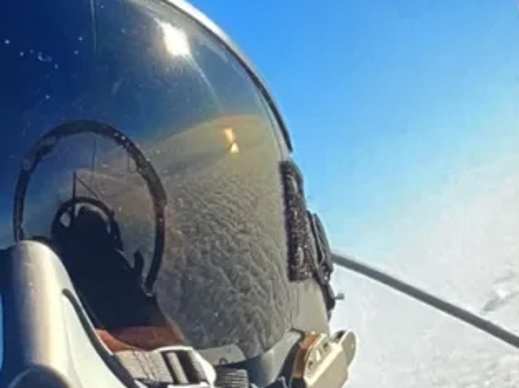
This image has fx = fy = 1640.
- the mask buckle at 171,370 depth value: 61.1 centimeters
